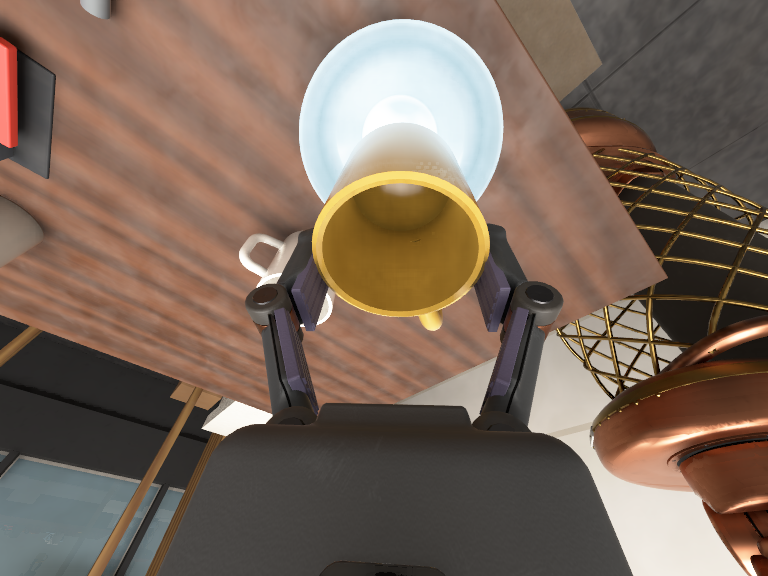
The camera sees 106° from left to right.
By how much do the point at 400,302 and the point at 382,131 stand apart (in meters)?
0.082

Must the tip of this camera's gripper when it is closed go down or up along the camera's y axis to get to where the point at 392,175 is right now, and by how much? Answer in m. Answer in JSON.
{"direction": "up", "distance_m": 0.023}

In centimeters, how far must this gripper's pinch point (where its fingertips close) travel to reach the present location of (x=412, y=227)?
5.6

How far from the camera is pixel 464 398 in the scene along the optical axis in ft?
5.964

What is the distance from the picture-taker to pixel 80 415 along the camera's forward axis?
1916 millimetres

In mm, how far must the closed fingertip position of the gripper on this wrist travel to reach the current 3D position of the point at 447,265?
25

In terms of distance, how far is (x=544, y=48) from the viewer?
0.843 metres

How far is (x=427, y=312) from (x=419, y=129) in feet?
0.287

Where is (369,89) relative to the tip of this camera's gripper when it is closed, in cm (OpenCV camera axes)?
(-2.1, -16.9, 12.9)

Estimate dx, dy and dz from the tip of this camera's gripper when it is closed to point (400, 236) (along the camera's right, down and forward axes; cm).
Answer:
(0.3, -1.9, 4.6)

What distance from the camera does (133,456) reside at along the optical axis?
1980 mm

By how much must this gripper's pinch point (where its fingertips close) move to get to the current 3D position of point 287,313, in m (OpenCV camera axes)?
(-0.041, 0.022, -0.036)

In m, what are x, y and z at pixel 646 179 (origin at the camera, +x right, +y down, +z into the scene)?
(0.761, -0.314, 0.836)

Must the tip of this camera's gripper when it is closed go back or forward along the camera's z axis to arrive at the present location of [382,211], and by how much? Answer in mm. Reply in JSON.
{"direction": "forward", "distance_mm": 42}

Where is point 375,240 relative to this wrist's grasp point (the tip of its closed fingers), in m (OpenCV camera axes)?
(-0.012, -0.015, 0.037)

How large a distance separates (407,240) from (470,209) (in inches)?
3.18

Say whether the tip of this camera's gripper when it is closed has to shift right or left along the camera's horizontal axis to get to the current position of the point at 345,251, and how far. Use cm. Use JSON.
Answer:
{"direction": "left", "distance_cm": 2.7}

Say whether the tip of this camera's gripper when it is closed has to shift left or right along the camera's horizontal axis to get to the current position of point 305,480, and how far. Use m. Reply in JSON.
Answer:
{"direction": "left", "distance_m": 0.021}

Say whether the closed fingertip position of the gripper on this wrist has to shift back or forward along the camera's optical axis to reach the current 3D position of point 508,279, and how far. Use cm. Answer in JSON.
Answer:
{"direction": "back", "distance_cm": 3.0}

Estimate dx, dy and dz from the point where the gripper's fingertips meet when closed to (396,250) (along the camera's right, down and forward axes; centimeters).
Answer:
(0.0, -0.9, 3.6)
